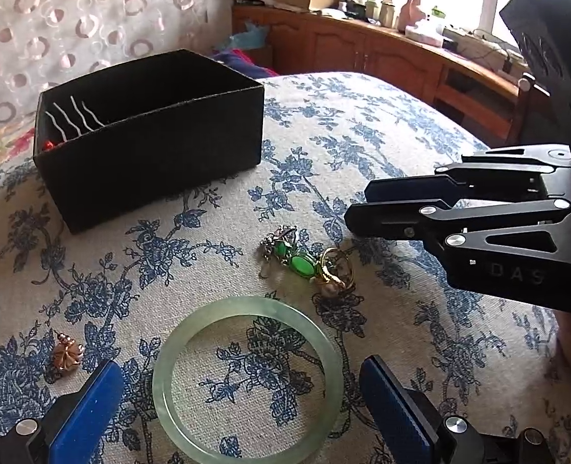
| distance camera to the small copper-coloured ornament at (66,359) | 0.097 m |
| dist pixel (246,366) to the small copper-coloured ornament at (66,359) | 0.076 m |
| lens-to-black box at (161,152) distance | 0.152 m |
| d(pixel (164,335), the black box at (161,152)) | 0.093 m |
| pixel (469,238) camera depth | 0.099 m |
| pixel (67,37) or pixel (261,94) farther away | Pixel (67,37) |
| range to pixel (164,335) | 0.117 m |
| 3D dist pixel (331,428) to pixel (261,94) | 0.167 m |
